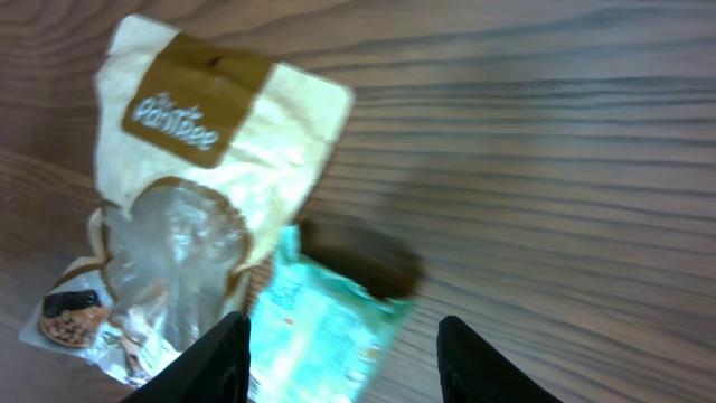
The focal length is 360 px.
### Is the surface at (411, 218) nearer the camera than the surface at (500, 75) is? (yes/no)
No

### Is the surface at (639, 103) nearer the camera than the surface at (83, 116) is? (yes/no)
Yes

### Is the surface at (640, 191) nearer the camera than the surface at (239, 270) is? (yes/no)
Yes

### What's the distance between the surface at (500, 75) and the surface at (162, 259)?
19.2 centimeters

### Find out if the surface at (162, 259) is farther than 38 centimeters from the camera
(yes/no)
No

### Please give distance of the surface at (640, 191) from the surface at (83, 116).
32.6 centimeters

